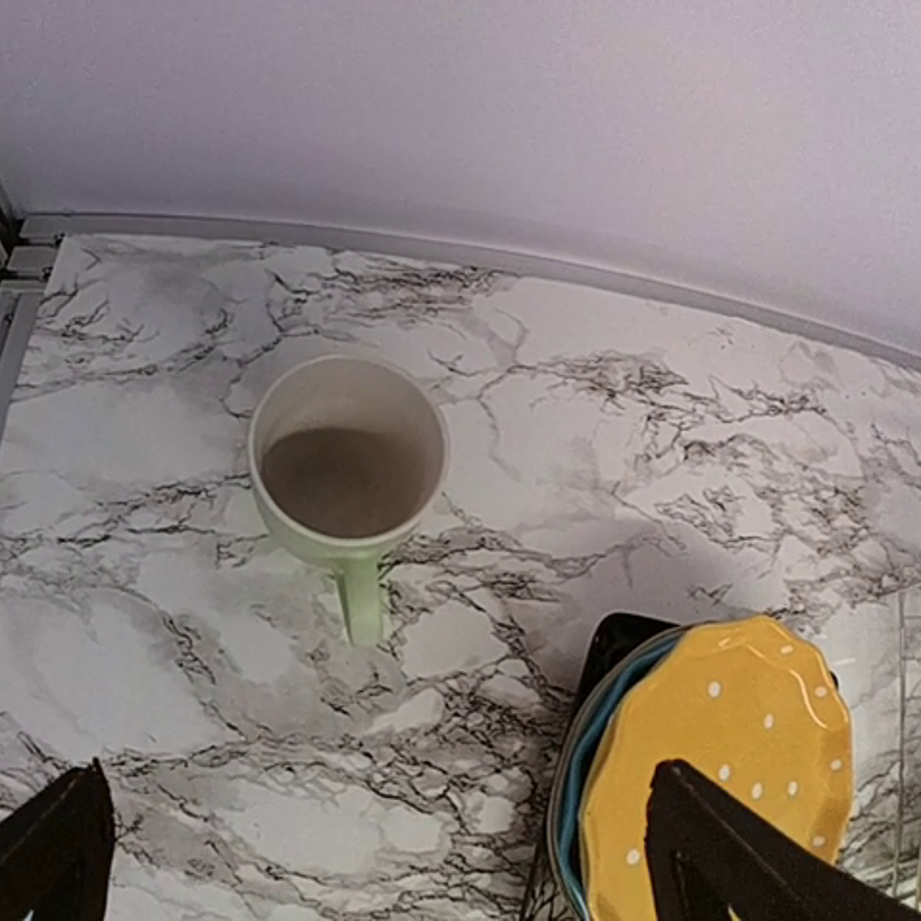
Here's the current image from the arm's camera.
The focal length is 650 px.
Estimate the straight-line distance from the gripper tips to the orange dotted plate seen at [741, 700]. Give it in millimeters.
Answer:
280 mm
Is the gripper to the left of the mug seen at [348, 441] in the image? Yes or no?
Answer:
no
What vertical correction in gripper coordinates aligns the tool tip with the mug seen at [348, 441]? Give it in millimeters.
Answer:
28 mm down
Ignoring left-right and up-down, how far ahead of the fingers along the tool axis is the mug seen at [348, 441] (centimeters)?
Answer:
23.2 cm
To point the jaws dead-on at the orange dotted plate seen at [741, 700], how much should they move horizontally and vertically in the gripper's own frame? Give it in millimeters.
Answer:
191 mm right and 138 mm down
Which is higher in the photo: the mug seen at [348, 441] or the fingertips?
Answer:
the mug seen at [348, 441]
